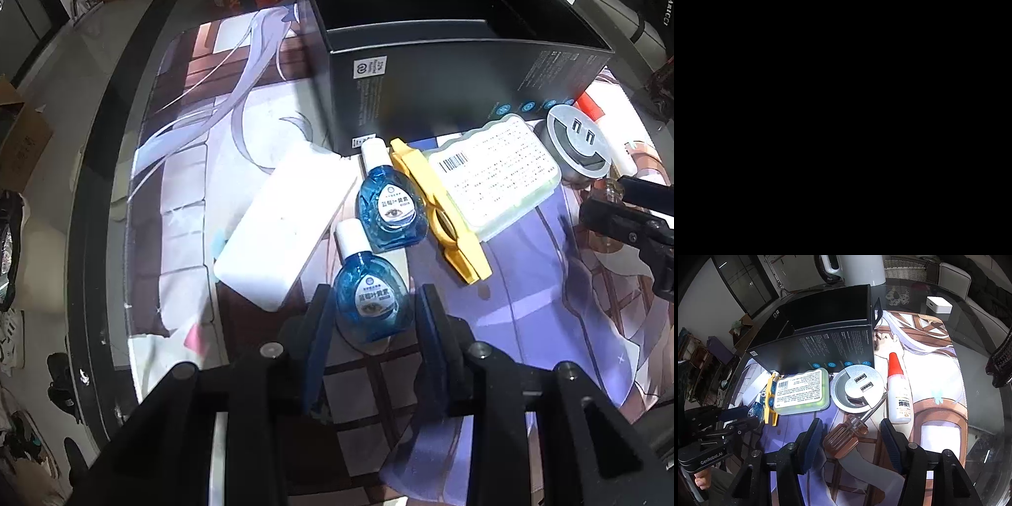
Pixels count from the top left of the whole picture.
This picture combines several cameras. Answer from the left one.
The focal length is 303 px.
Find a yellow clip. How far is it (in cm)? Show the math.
Pixel: (440, 207)
Edge pixels: (402, 140), (478, 279)
Size in the image = sqrt((478 - 402)^2 + (279 - 140)^2) = 158 px
Actual size: about 7.6 cm
Distance = focal length * actual size / size in the image = 303 * 7.6 / 158 = 14.6 cm
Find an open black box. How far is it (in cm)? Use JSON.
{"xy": [457, 83], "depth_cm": 12.9}
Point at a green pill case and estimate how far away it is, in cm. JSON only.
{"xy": [497, 178], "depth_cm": 14.7}
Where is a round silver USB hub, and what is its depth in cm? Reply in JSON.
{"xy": [578, 141], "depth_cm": 16.4}
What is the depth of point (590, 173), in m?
0.16
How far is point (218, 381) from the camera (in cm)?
6.7
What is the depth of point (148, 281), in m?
0.13
